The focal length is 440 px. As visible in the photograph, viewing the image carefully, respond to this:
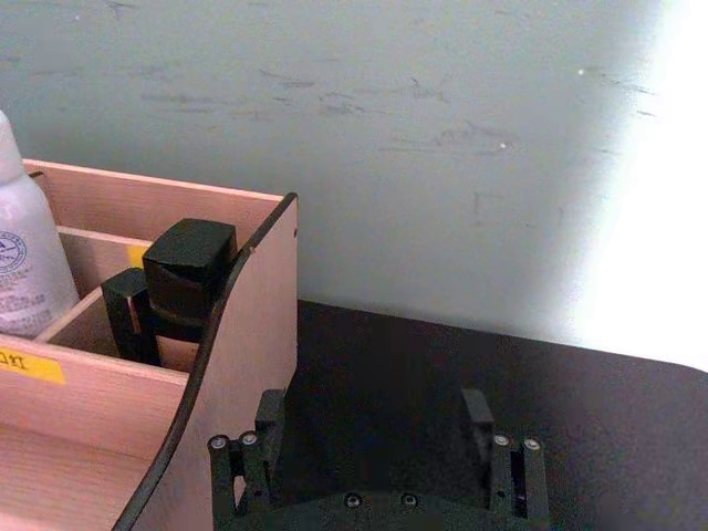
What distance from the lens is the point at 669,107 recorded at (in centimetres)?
27.6

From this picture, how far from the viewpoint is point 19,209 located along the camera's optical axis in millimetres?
176

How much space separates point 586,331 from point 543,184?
14.3cm

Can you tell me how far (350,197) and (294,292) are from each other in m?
0.103

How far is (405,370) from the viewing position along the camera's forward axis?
1.064 feet

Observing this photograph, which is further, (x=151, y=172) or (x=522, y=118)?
(x=151, y=172)

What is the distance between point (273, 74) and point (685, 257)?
0.333 meters

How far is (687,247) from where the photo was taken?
0.320m

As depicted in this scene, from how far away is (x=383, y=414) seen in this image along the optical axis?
28.8 centimetres

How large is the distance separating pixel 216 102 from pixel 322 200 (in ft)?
0.357

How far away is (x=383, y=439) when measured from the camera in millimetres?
272

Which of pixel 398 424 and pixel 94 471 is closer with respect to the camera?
pixel 94 471

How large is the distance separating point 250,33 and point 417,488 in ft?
1.016

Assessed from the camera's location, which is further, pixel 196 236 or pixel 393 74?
pixel 393 74

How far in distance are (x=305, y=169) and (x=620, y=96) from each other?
221 mm

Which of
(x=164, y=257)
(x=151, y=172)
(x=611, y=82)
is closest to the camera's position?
(x=164, y=257)

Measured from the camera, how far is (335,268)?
1.263 feet

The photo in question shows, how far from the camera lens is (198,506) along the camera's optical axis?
0.597 feet

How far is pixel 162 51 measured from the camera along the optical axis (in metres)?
0.314

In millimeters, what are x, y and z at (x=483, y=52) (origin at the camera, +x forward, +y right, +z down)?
(278, 85, -137)

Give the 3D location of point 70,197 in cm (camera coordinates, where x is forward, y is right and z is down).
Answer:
(27.6, -17.9, -4.4)

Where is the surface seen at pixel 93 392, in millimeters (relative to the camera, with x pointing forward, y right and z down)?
(184, -110, 54)

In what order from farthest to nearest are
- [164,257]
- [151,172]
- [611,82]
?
[151,172] > [611,82] > [164,257]
